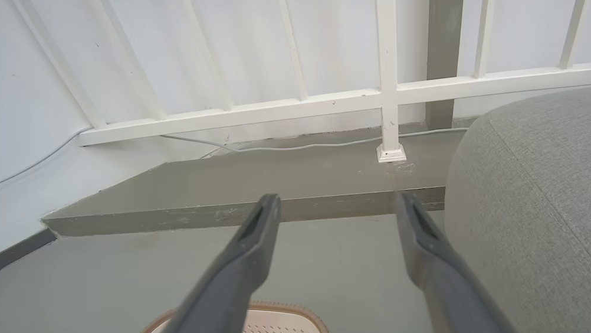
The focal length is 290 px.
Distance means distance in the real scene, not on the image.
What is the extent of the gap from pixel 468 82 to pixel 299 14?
49.3cm

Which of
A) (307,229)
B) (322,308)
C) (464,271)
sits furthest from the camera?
(307,229)

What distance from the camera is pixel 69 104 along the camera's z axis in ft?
2.731

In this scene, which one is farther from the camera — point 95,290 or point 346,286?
point 95,290

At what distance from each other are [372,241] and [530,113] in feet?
1.327

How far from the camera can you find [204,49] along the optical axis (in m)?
0.689

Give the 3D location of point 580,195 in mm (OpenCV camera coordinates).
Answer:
(237, 23, 212)

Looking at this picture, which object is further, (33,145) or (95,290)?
(33,145)

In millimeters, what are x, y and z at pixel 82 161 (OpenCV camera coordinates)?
(-618, -13, 899)

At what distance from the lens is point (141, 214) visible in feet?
2.670

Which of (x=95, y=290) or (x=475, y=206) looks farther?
(x=95, y=290)

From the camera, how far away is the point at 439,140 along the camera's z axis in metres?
0.782

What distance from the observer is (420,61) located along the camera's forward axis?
2.781 ft

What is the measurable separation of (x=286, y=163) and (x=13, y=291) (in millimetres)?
782

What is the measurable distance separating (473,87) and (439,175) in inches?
8.37

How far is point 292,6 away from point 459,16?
44.9cm

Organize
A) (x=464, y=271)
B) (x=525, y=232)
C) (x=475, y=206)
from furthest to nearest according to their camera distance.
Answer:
(x=475, y=206) > (x=525, y=232) > (x=464, y=271)

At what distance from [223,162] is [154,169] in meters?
0.245

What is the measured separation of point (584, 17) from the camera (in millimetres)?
517

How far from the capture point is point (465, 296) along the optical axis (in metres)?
0.061

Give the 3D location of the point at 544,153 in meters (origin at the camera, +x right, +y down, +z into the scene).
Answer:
(0.250, -0.014, 0.263)

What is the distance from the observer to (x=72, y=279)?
76.2cm

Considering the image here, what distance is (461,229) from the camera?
384 mm
